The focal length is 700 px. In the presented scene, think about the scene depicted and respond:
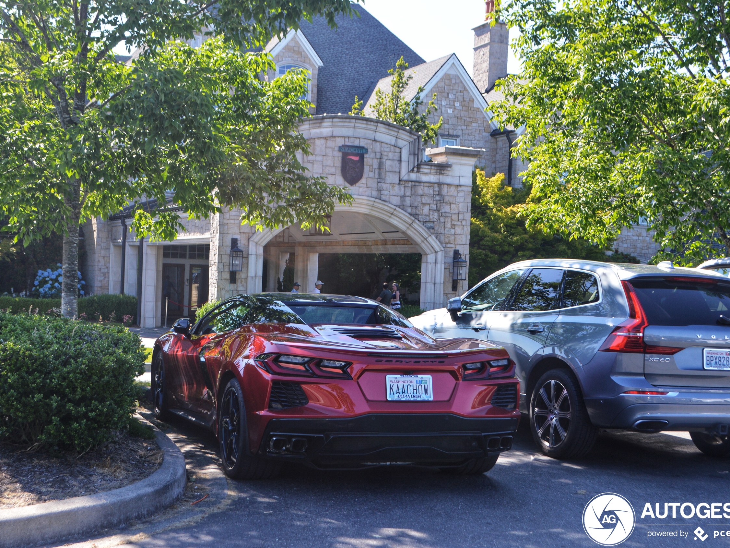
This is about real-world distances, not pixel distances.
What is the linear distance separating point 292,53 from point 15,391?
23.9 metres

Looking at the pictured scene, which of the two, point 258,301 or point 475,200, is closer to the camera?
point 258,301

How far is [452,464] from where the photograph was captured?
5.02m

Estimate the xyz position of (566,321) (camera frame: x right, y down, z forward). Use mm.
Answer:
(1769, 419, 6151)

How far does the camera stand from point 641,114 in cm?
1030

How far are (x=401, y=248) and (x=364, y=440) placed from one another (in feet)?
48.4

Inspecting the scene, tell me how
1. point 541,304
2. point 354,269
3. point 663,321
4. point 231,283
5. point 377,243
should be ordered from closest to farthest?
point 663,321, point 541,304, point 231,283, point 377,243, point 354,269

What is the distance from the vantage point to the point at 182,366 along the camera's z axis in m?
6.49

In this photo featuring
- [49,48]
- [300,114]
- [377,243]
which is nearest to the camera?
[49,48]

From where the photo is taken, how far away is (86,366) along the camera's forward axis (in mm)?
4728

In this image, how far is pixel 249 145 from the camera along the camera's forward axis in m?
9.28

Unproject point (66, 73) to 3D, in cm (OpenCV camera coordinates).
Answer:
(-302, -203, 709)

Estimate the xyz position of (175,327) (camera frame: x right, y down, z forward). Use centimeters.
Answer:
(-183, 51, 676)

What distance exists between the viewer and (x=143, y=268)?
20319 mm

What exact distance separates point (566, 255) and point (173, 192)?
15.7 m

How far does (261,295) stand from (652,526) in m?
3.53

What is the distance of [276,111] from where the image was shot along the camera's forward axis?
969 cm

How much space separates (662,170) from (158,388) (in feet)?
24.0

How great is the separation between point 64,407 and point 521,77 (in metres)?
9.43

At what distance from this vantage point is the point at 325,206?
9907 millimetres

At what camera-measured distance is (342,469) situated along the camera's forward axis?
17.1 ft

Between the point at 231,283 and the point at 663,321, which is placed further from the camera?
the point at 231,283
